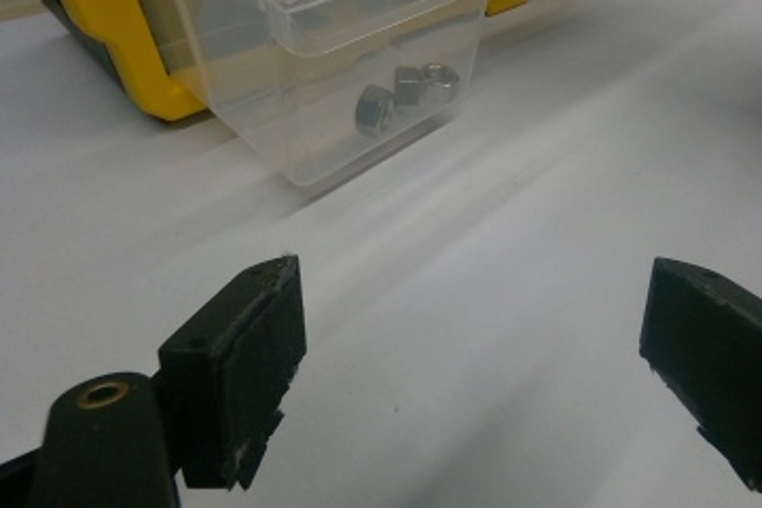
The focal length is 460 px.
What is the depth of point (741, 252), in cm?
23.2
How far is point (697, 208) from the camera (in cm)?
25.0
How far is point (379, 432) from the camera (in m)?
0.160
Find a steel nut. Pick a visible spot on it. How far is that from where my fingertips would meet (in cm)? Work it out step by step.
Where the fingertips would meet: pixel (473, 284), depth ≈ 11.4 cm
Steel nut: pixel (375, 100), depth ≈ 21.1 cm
Forward = object depth - fingertip depth = 21.1 - 11.4 = 9.7 cm
Right of the fingertips ≈ -3.7 cm
Down from the fingertips ≈ -7.8 cm
Distance = √(forward² + right² + down²) = √(9.7² + (-3.7)² + (-7.8)²) = 13.0 cm
